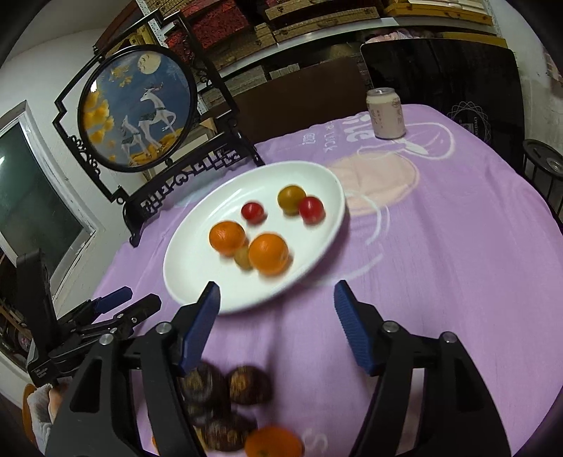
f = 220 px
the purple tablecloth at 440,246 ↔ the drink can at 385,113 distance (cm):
26.1
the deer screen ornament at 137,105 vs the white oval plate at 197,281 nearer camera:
white oval plate
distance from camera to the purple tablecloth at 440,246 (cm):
16.2
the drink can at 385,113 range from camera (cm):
30.3
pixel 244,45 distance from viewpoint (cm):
77.2
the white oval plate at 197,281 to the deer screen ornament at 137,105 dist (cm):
40.8
